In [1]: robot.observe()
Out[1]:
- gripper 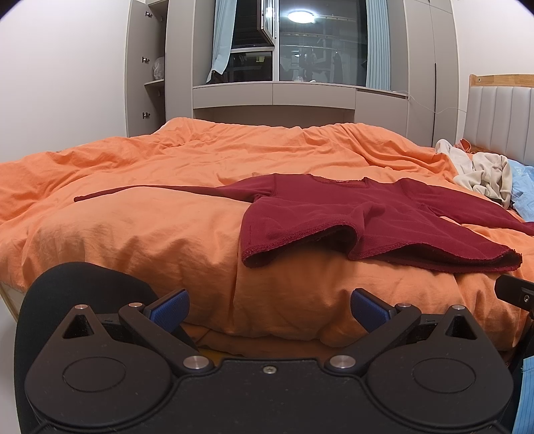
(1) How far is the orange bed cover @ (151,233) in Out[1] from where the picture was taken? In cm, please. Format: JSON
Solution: {"estimate_cm": 25}
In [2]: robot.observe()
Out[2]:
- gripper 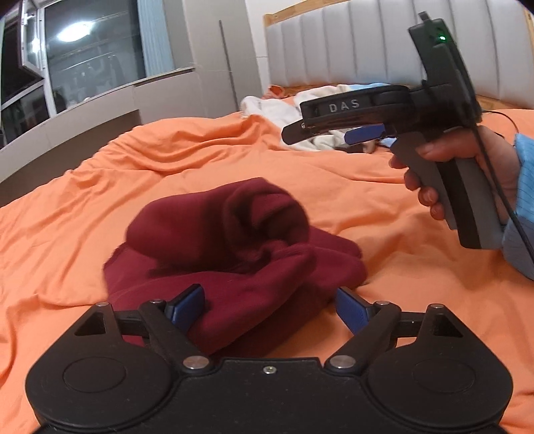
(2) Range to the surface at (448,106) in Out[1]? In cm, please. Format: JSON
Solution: {"estimate_cm": 160}
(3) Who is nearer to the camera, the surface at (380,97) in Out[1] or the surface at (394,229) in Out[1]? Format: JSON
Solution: {"estimate": "surface at (394,229) in Out[1]"}
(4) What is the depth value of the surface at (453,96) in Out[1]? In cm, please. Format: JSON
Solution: {"estimate_cm": 154}
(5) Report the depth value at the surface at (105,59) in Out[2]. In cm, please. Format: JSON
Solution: {"estimate_cm": 161}
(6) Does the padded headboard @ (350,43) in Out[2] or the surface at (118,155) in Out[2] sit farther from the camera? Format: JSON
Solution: {"estimate": "padded headboard @ (350,43) in Out[2]"}
